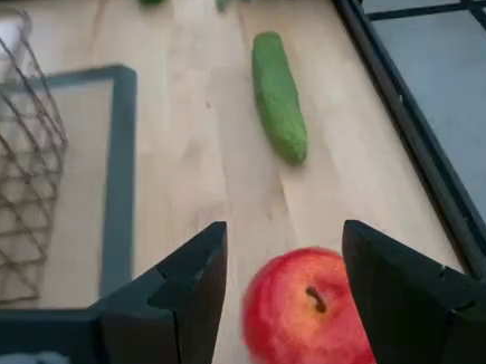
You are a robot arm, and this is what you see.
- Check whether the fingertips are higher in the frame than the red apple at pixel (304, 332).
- yes
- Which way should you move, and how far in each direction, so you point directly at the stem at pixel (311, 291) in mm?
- 20 millimetres right / 64 millimetres down
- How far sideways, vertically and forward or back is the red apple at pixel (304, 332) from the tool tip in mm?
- 15 millimetres right / 74 millimetres down / 37 millimetres forward
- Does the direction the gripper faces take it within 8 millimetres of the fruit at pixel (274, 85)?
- no
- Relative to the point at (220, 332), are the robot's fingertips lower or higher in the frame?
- higher
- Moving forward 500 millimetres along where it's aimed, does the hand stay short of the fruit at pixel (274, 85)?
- no
